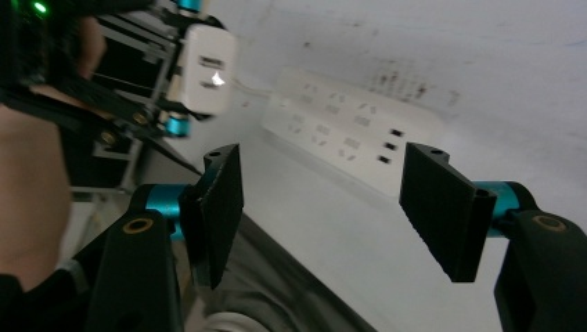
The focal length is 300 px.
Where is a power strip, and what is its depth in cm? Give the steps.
Location: (349, 125)
Edge pixels: (331, 162), (366, 92)
Span in pixels = sqrt((366 - 331)^2 + (162 - 92)^2) = 78 px
Actual span: about 8.4 cm
Distance from the camera = focal length * actual span / span in pixels = 300 * 8.4 / 78 = 32.3 cm
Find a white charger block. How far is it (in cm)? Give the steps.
Location: (211, 43)
Edge pixels: (203, 112), (213, 26)
Span in pixels = sqrt((213 - 203)^2 + (112 - 26)^2) = 87 px
Actual span: about 5.2 cm
Distance from the camera = focal length * actual span / span in pixels = 300 * 5.2 / 87 = 17.9 cm
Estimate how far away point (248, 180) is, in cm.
45.3
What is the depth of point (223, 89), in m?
0.197
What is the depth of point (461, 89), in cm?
28.5
